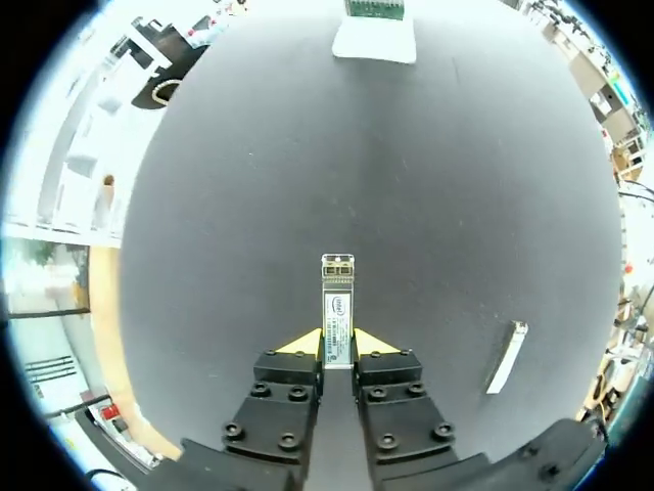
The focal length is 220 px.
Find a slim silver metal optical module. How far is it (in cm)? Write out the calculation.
Pixel: (337, 265)
Edges: (323, 311), (353, 311)
Size in pixels = 353 - 323 = 30 px
Actual size ~ 1.4 cm
Depth = focal length * actual size / size in pixels = 220 * 1.4 / 30 = 10.3 cm
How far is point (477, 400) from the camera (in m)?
0.109
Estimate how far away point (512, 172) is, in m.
0.119
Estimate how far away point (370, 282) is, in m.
0.128
